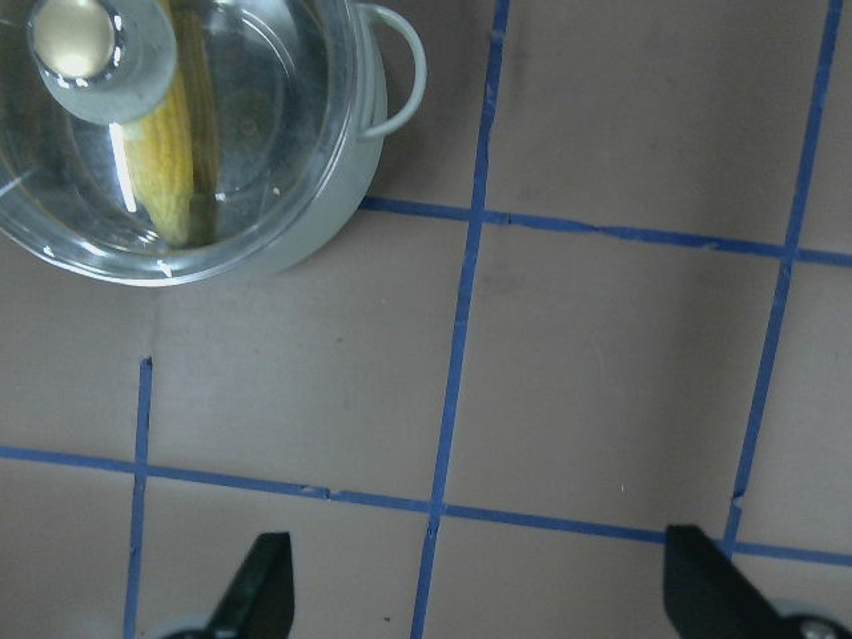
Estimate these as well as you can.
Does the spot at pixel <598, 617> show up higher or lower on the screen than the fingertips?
Lower
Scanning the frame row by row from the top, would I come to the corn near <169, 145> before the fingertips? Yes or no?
Yes
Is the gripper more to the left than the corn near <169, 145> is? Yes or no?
No
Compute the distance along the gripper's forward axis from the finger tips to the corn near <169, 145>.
24.6 cm
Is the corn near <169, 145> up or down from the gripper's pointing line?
Up
